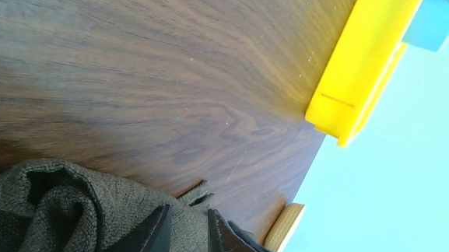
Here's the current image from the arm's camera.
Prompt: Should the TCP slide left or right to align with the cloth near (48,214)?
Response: Confirmed: left.

